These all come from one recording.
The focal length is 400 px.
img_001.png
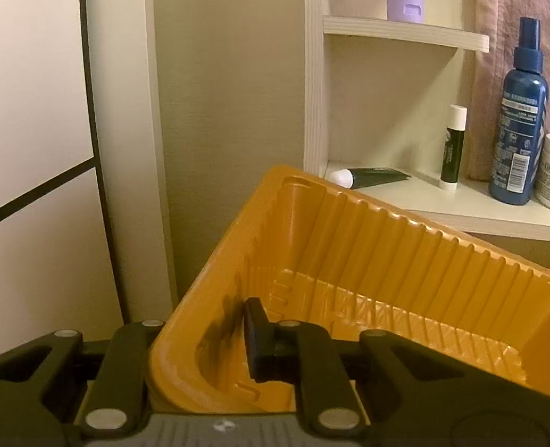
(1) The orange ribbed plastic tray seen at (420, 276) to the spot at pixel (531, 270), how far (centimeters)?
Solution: 9.1 cm.
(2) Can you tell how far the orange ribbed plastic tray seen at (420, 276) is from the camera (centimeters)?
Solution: 26.2 cm.
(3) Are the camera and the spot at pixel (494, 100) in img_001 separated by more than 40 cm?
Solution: Nope.
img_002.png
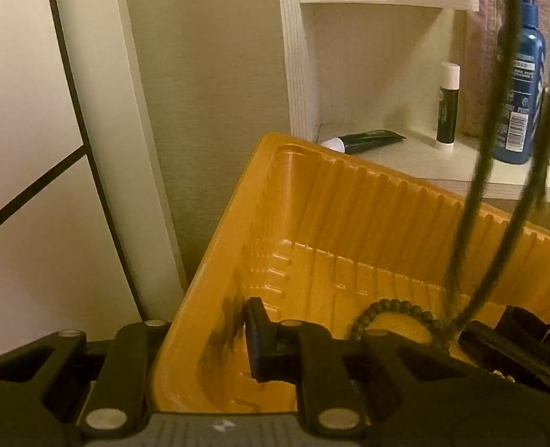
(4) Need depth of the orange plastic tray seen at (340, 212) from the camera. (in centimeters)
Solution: 26.9 cm.
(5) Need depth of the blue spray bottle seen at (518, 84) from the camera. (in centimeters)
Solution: 24.9 cm.
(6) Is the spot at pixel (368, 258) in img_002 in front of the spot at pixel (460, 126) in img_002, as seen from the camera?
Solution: Yep.
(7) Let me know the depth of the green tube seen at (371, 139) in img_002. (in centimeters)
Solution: 31.4 cm.
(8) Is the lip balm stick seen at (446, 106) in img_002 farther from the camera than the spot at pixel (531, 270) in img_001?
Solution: Yep.
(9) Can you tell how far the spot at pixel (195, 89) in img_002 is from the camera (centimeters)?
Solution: 37.1 cm.
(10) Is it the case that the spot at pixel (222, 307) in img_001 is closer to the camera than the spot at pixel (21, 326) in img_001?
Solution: Yep.
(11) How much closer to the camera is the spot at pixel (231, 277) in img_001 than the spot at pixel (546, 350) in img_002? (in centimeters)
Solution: 6.2 cm.
